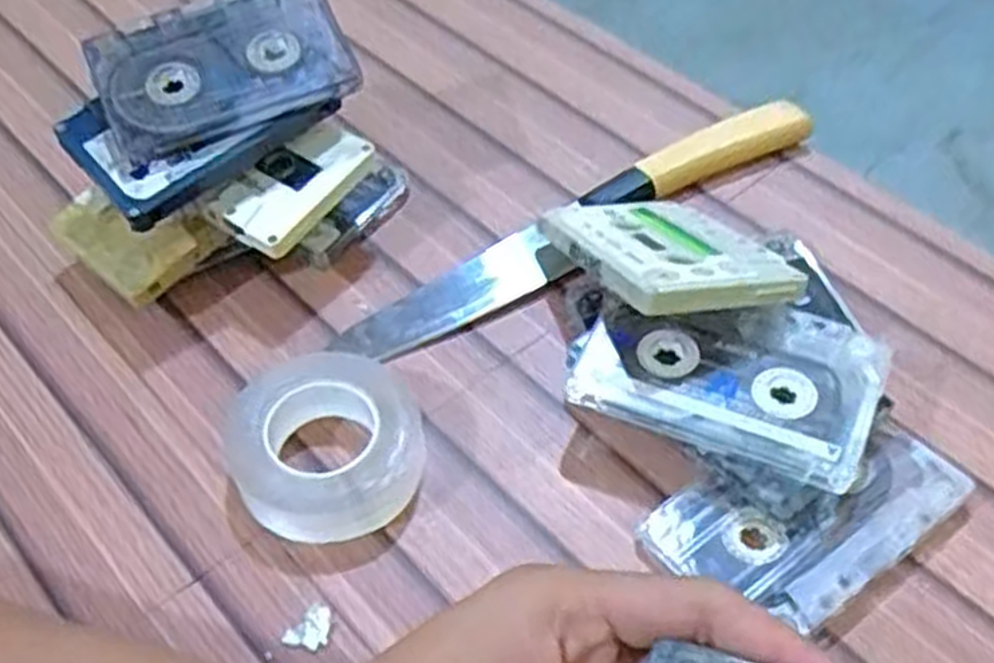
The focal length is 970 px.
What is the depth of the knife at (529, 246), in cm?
41.1
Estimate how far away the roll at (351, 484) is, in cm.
35.5
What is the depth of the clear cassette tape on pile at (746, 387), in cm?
34.0
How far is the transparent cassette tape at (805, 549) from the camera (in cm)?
32.9
